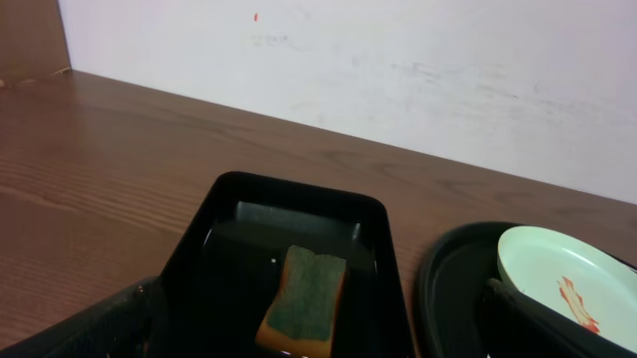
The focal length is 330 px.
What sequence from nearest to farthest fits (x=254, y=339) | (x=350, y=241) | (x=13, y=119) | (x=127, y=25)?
(x=254, y=339) → (x=350, y=241) → (x=13, y=119) → (x=127, y=25)

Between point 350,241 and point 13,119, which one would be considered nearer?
point 350,241

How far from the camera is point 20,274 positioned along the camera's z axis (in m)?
0.26

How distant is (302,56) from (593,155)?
548 mm

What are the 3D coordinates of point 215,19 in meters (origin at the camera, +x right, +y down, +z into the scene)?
(-0.170, -0.264, 0.541)

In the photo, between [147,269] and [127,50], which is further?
[127,50]

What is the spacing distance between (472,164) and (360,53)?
29.5 centimetres

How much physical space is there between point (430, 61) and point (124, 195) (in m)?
0.48

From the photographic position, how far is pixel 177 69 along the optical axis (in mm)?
593

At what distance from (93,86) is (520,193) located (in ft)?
2.53

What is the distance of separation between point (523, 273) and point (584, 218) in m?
0.26

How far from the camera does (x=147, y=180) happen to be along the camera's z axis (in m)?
0.39

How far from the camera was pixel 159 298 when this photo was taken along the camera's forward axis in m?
0.09

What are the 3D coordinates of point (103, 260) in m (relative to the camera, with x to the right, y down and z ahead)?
(-0.186, 0.071, 0.281)

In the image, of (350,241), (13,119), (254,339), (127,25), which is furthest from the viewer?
(127,25)

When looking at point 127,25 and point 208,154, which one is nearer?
point 208,154

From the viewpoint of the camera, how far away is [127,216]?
0.33 meters

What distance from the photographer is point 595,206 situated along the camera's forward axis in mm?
564

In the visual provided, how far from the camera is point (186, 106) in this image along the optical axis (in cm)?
58.6

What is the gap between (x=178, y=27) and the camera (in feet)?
1.82

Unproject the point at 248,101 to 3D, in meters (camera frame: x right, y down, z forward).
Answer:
(-0.130, -0.144, 0.605)

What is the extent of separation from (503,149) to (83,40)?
78.9 centimetres

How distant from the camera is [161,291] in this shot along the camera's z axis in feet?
0.31
